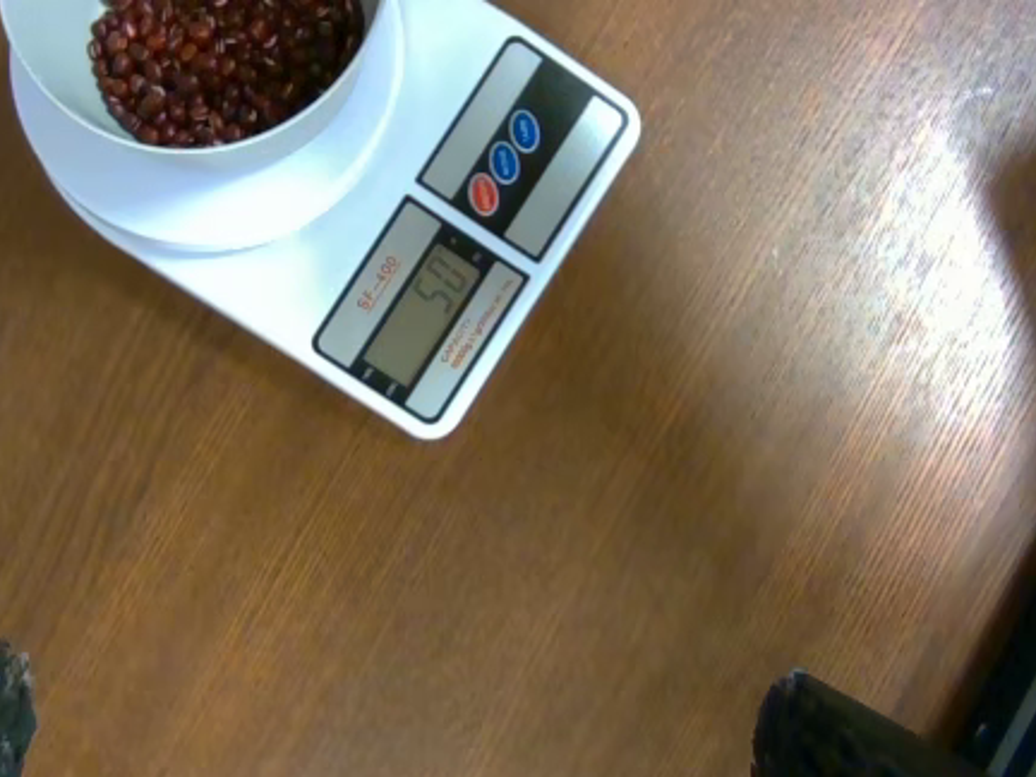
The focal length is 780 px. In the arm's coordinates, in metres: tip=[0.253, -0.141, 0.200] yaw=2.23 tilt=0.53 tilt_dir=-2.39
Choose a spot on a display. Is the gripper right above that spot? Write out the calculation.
Display: pixel (435, 296)
Going straight down, the gripper lands at: (433, 558)
Error right in the picture ≈ 0.001 m
Error up in the picture ≈ 0.099 m
Picture right, in the arm's axes = (cos(yaw), sin(yaw)) = (cos(2.23), sin(2.23)) = (-0.612, 0.790)
Picture up, in the arm's axes = (-sin(yaw), cos(yaw)) = (-0.790, -0.612)
Move = error right · picture right + error up · picture up = 0.001 · (-0.612, 0.790) + 0.099 · (-0.790, -0.612) = (-0.079, -0.060) m
Goal = tip + move = (0.253, -0.141) + (-0.079, -0.060) = (0.174, -0.201) m
Distance to move = √((-0.079)² + (-0.060)²) = 0.099 m
Lined up (within 0.02 m)? 0.099 ≥ 0.02, so no
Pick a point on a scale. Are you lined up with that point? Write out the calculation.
Scale: pixel (375, 248)
Going straight down, the gripper lands at: (433, 558)
Error right in the picture ≈ -0.022 m
Error up in the picture ≈ 0.117 m
Picture right, in the arm's axes = (cos(yaw), sin(yaw)) = (cos(2.23), sin(2.23)) = (-0.612, 0.790)
Picture up, in the arm's axes = (-sin(yaw), cos(yaw)) = (-0.790, -0.612)
Move = error right · picture right + error up · picture up = -0.022 · (-0.612, 0.790) + 0.117 · (-0.790, -0.612) = (-0.079, -0.089) m
Goal = tip + move = (0.253, -0.141) + (-0.079, -0.089) = (0.174, -0.230) m
Distance to move = √((-0.079)² + (-0.089)²) = 0.119 m
Lined up (within 0.02 m)? 0.119 ≥ 0.02, so no
